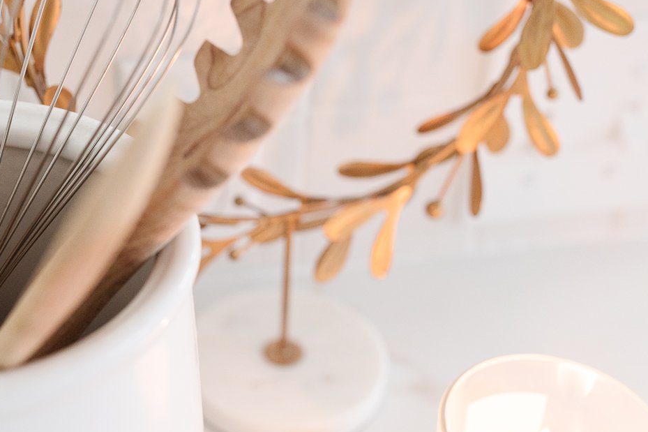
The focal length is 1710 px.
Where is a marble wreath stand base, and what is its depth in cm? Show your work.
Location: (289, 368)
Edges: (199, 355), (385, 382)
Size in pixels = √((385 − 199)² + (382 − 355)²) = 188 px
Real size ≈ 9.5 cm
Depth = focal length × real size ÷ size in pixels = 1710 × 9.5 ÷ 188 = 86.4 cm
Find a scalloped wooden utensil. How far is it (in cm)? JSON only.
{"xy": [243, 86], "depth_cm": 51.8}
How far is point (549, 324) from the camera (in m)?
0.920
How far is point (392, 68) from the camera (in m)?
0.895
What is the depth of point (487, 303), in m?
0.935
